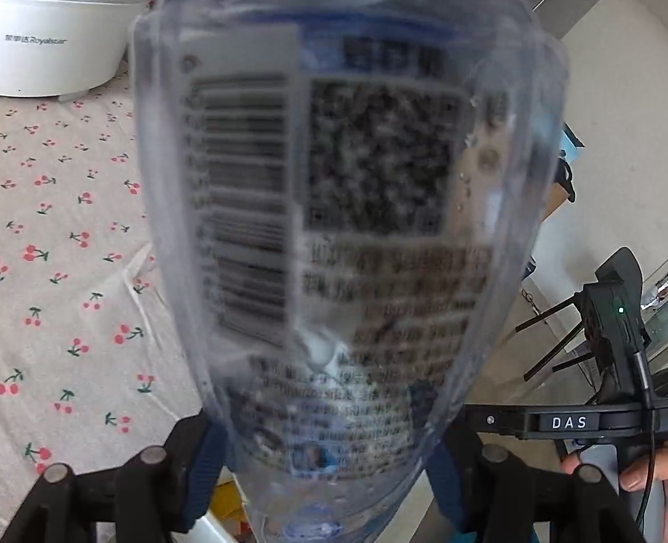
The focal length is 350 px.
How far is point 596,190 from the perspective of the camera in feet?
6.371

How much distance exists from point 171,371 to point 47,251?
0.113m

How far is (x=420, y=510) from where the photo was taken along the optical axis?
0.865ft

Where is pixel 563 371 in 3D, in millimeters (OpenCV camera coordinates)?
(1463, 602, 1801)

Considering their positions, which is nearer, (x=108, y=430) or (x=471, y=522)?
(x=471, y=522)

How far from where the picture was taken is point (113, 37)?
23.9cm

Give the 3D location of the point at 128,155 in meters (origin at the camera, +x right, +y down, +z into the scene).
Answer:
(-0.181, -0.107, 0.261)

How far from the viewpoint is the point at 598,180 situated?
6.307 feet

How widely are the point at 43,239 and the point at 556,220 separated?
2.684m

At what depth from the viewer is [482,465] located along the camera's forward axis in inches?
2.67

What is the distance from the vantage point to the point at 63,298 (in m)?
0.155

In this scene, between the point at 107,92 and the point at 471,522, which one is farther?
the point at 107,92

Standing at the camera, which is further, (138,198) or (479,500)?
(138,198)

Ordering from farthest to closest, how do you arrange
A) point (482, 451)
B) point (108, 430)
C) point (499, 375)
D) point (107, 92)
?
1. point (499, 375)
2. point (107, 92)
3. point (108, 430)
4. point (482, 451)

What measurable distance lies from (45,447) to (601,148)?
2.909m

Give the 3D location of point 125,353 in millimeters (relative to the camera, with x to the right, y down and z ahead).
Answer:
(-114, 43, 163)

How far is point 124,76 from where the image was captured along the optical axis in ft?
1.105

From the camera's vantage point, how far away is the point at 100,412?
0.438 feet

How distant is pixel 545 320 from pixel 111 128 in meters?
2.638

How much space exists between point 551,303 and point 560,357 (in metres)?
0.555

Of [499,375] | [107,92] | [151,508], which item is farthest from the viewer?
[499,375]

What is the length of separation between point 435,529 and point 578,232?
2315 millimetres

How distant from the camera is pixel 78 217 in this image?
0.193 m
